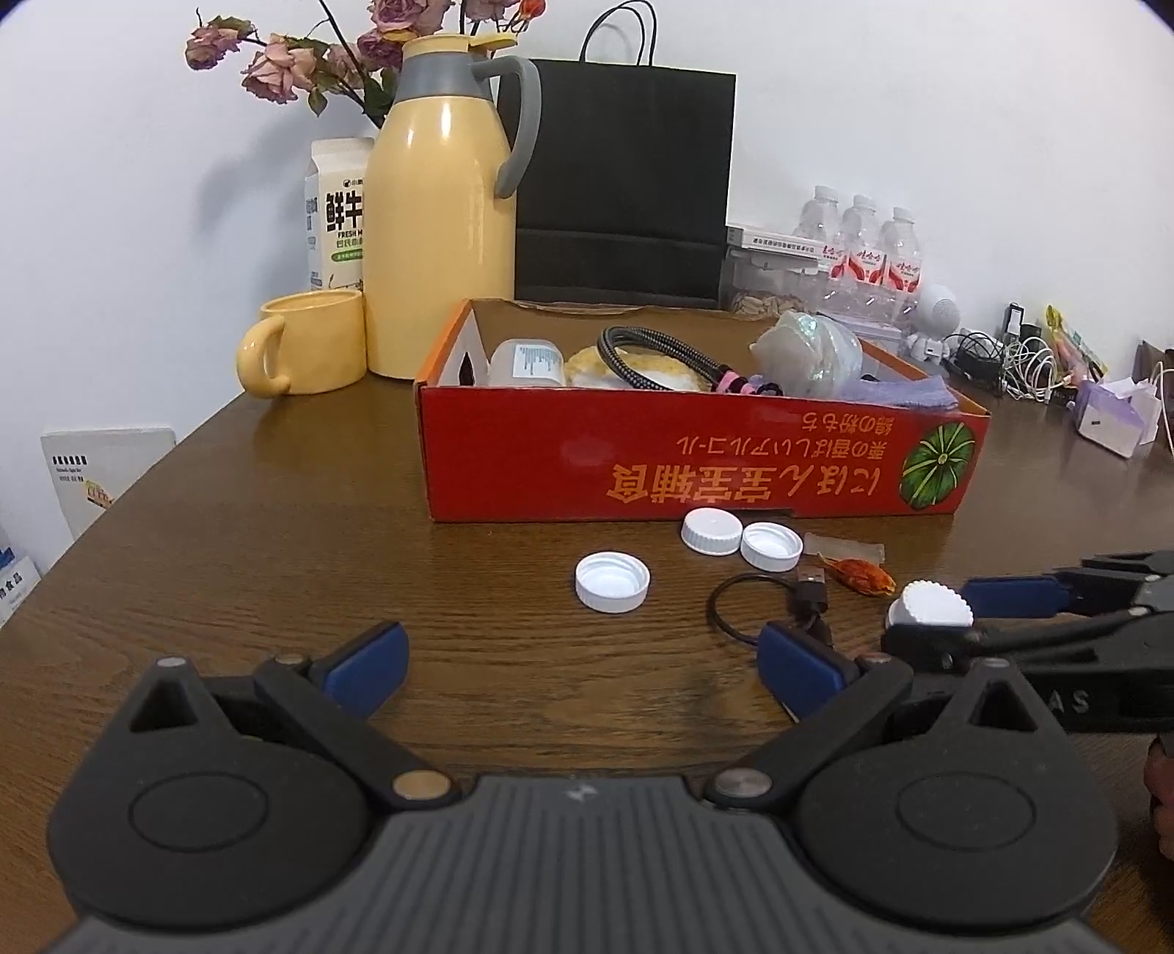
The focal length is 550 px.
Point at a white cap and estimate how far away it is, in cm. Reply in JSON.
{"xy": [609, 581], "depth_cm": 21.7}
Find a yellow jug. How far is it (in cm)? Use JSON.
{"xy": [442, 166], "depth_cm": 36.9}
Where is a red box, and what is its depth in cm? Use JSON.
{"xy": [503, 452], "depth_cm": 24.4}
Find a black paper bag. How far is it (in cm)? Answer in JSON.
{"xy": [625, 183], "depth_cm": 51.2}
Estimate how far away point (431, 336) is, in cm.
43.1
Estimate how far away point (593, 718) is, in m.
0.169
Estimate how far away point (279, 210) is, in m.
0.585
